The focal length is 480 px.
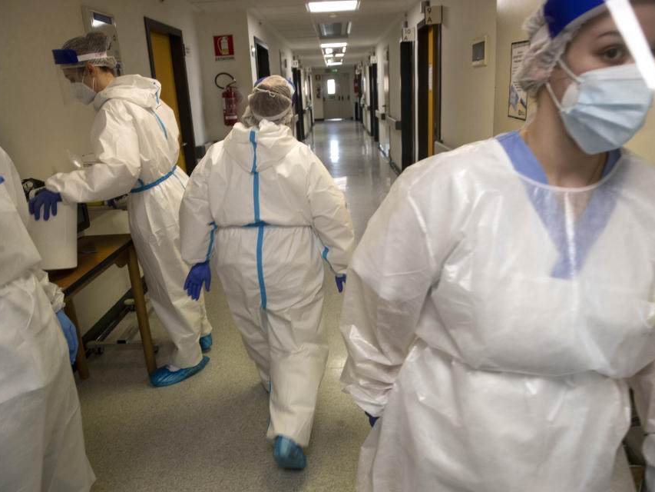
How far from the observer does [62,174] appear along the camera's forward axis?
6.46 feet

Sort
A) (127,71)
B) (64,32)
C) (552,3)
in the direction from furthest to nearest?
(127,71), (64,32), (552,3)

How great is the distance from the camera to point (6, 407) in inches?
48.7

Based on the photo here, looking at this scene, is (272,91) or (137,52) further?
(137,52)

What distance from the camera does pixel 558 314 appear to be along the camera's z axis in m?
0.83

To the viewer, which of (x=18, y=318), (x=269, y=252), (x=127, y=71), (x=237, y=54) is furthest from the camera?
(x=237, y=54)

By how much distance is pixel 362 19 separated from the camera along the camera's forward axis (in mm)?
7058

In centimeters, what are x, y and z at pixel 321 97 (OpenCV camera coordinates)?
(-27, -650, 2109)

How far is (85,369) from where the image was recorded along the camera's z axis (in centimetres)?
253

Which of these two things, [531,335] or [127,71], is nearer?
[531,335]

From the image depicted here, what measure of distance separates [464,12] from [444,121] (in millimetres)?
1160

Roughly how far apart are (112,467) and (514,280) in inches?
71.1

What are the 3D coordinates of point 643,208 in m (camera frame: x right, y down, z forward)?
(0.56, -0.07, 0.86)

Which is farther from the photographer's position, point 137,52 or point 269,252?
point 137,52

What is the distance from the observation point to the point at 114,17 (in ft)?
10.8

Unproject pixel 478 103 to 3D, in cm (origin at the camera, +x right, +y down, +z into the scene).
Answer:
(108, -102, 347)

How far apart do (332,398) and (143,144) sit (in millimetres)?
1493

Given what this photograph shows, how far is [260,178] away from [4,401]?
106cm

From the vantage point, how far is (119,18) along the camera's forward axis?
3.38 meters

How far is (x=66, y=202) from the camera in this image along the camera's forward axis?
6.26ft

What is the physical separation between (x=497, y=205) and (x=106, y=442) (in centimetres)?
196

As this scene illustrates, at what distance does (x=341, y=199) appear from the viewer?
1.95 m

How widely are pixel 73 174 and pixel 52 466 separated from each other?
1109 millimetres
